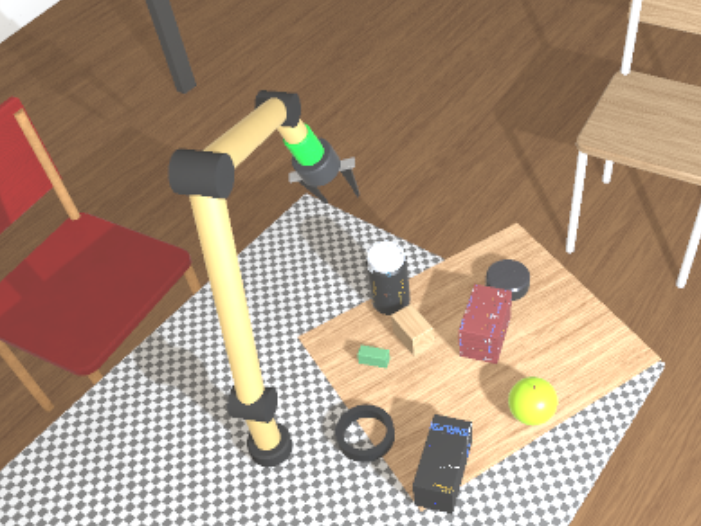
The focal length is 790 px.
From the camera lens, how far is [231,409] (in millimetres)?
1226

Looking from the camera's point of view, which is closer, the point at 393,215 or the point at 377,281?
the point at 377,281

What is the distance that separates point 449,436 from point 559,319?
36.4cm

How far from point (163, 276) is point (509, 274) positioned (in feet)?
3.34

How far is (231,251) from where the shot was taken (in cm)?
105.8

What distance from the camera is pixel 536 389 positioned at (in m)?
1.28

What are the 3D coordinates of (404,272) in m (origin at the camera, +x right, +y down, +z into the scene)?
(0.099, 0.018, 1.448)

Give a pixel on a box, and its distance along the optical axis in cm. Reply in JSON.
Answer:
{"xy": [442, 463], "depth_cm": 121.2}

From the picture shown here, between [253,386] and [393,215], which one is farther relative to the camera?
[393,215]

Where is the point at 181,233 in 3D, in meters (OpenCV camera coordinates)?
(-0.601, -0.103, 2.921)

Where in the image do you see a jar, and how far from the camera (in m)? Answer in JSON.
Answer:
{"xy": [388, 278], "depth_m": 1.433}

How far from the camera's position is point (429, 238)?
2760 mm

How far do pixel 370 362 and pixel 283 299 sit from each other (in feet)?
0.80

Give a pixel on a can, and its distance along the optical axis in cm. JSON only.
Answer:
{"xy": [509, 278], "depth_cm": 149.9}

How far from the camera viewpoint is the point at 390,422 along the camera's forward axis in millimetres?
1330

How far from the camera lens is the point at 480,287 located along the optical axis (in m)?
1.43

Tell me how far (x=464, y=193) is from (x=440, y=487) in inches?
72.05

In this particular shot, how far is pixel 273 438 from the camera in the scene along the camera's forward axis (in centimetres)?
129.8

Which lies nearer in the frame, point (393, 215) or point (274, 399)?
point (274, 399)

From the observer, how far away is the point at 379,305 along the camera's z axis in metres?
1.50
